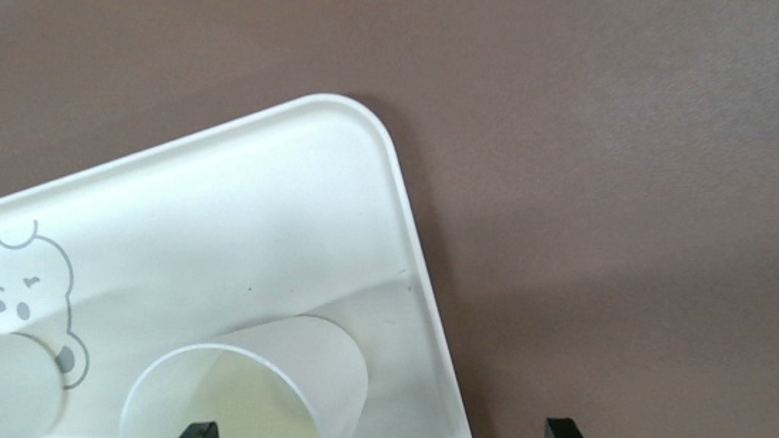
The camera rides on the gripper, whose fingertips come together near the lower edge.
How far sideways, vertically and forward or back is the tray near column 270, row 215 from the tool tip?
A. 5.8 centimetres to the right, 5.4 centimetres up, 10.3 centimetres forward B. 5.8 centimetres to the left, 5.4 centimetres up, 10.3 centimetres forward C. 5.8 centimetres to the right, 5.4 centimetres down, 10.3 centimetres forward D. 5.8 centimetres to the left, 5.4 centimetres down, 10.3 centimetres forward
B
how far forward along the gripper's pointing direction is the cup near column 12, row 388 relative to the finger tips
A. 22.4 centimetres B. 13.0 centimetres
B
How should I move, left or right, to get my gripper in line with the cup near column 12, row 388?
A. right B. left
B
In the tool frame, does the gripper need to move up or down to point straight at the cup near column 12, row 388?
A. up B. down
B
